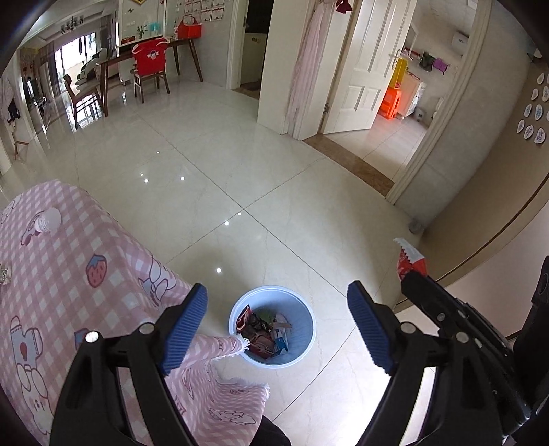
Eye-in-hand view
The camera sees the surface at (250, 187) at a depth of 1.152 meters.
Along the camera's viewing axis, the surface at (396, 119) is 2.440 meters out.
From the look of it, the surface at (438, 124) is 0.754 meters from the camera.
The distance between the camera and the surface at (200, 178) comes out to 1.139 meters.
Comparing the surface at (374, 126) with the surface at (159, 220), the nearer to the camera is the surface at (159, 220).
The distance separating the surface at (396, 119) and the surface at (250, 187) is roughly 2.683 meters.
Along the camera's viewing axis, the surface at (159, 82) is 2.099 meters out.
